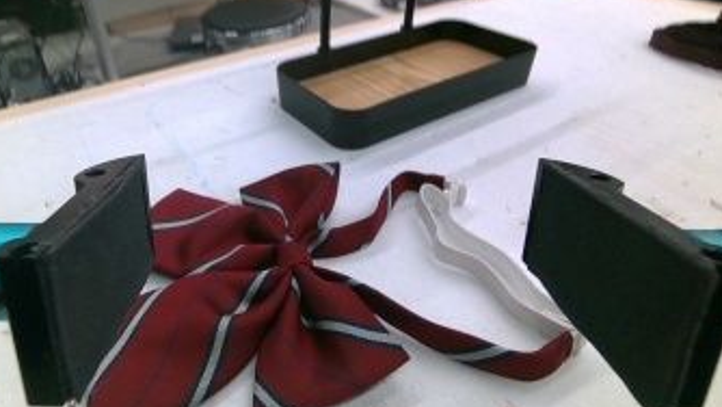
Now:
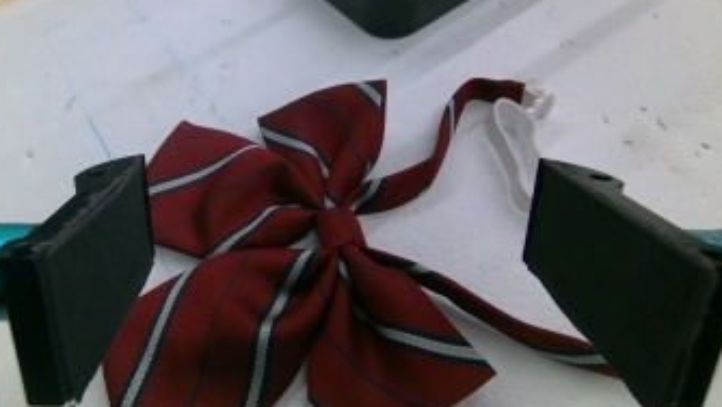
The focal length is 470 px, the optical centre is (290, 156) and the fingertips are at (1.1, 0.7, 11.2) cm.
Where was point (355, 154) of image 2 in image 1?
[312, 208]
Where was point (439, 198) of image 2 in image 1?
[377, 252]
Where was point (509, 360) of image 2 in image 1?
[422, 359]
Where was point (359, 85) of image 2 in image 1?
[320, 164]
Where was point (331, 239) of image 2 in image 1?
[287, 261]
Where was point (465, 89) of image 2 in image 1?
[401, 179]
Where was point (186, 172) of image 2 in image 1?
[178, 218]
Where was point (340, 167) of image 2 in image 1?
[299, 217]
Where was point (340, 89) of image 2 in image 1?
[305, 168]
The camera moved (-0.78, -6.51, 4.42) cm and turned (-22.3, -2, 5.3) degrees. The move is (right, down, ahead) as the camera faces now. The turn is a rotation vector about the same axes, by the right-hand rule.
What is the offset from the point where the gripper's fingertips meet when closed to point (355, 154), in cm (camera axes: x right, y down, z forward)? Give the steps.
Match in image 1: (312, 208)
Lens distortion: small
Corrected for the turn = (312, 208) rotated by (22.3, 2, -5.3) degrees = (326, 18)
Shift in y = 18 - 154 = -136 px
Pixels from centre = 18 - 156 = -138 px
Depth = (focal length * move down - pixels from centre * move ahead) / shift = (470 * (-6.51) - (-138) * 4.42) / (-136) = (-3059.7 - (-609.96)) / (-136) = -2449.74 / (-136) = 18.0 cm
Right of the camera = (x - centre x) * depth / focal length = (355 - 290) * 18.0 / 470 = 2.5 cm
Down from the camera = (y - centre y) * depth / focal length = (154 - 156) * 18.0 / 470 = -0.1 cm
From the fingertips = (right, down, depth) - fingertips = (2.5, -0.1, 18.0) - (1.1, 0.7, 11.2) = (1.4, -0.8, 6.8) cm
Would closing now pinch that exact spot? no
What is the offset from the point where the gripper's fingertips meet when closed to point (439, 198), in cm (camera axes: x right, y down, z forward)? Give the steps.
Match in image 1: (377, 252)
Lens distortion: small
Corrected for the turn = (377, 252) rotated by (22.3, 2, -5.3) degrees = (394, 58)
Shift in y = 58 - 198 = -140 px
Pixels from centre = 58 - 156 = -98 px
Depth = (focal length * move down - pixels from centre * move ahead) / shift = (470 * (-6.51) - (-98) * 4.42) / (-140) = (-3059.7 - (-433.16)) / (-140) = -2626.54 / (-140) = 18.8 cm
Right of the camera = (x - centre x) * depth / focal length = (439 - 290) * 18.8 / 470 = 6.0 cm
Down from the camera = (y - centre y) * depth / focal length = (198 - 156) * 18.8 / 470 = 1.7 cm
From the fingertips = (right, down, depth) - fingertips = (6.0, 1.7, 18.8) - (1.1, 0.7, 11.2) = (4.9, 1.0, 7.6) cm
Would closing now pinch that exact spot? no
